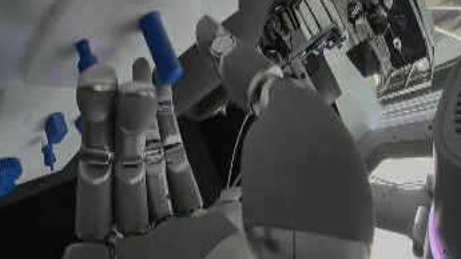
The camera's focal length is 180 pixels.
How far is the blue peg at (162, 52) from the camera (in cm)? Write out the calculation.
Real size: about 4.5 cm
Edges: (146, 13), (174, 82)
Size in pixels = sqrt((174 - 146)^2 + (82 - 13)^2) = 74 px
Distance = focal length * real size / size in pixels = 180 * 4.5 / 74 = 10.9 cm
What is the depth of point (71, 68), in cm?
10.8
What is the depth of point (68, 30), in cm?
8.1
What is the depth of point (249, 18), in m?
0.26
